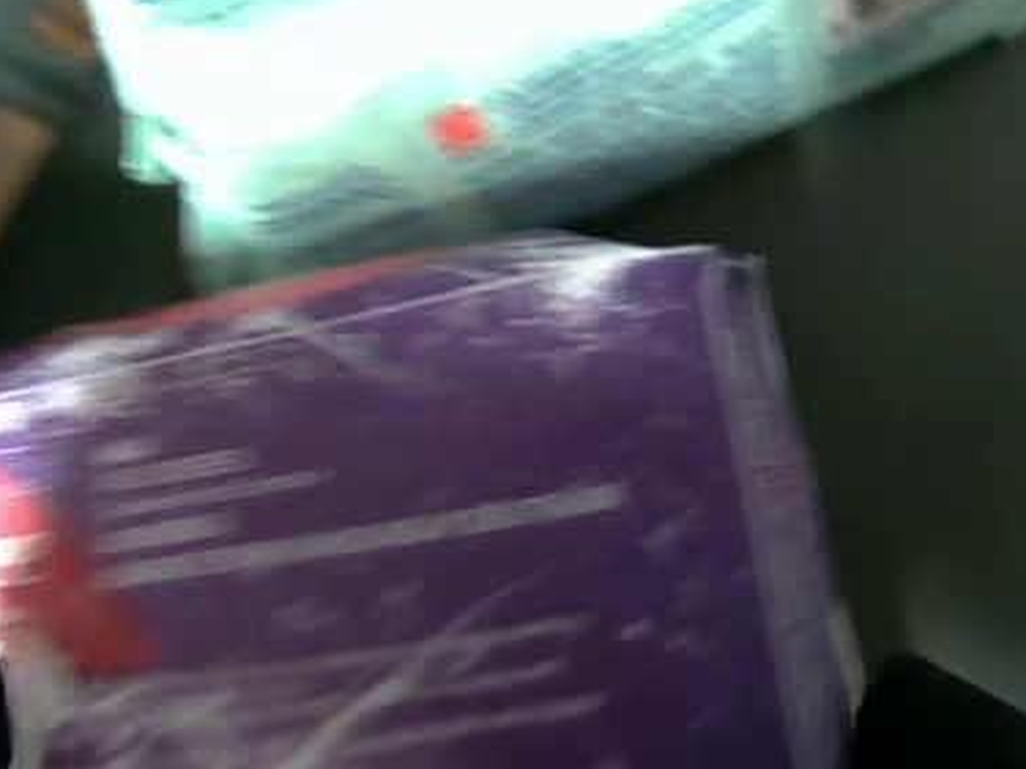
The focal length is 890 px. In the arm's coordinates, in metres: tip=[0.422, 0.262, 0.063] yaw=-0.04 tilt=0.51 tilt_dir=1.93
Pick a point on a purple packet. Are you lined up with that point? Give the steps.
Purple packet: pixel (428, 485)
Spot straight below the gripper: (422, 704)
Gap right in the picture: about 0.003 m
Gap up in the picture: about 0.025 m
Picture right, in the arm's axes = (cos(yaw), sin(yaw)) = (cos(-0.04), sin(-0.04)) = (0.999, -0.040)
Picture up, in the arm's axes = (-sin(yaw), cos(yaw)) = (0.040, 0.999)
Move = gap right * picture right + gap up * picture up = 0.003 * (0.999, -0.040) + 0.025 * (0.040, 0.999) = (0.004, 0.025) m
Target = tip + move = (0.422, 0.262) + (0.004, 0.025) = (0.426, 0.287) m
Distance to move = sqrt(0.004^2 + 0.025^2) = 0.025 m
Lined up (within 0.02 m)? 0.025 >= 0.02, so no
